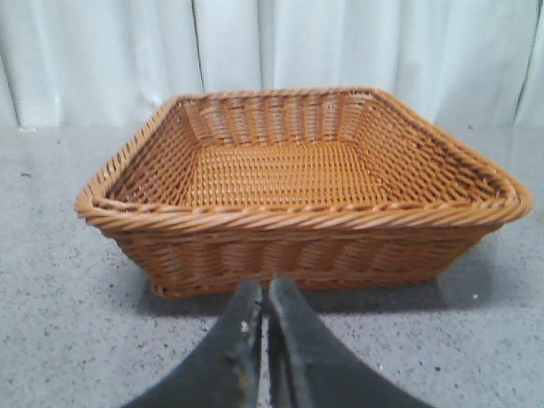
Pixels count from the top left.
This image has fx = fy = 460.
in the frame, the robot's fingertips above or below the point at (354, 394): Above.
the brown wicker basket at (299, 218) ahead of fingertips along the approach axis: 0.106 meters.
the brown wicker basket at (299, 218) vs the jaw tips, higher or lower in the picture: Higher.
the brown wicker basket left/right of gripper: Right.
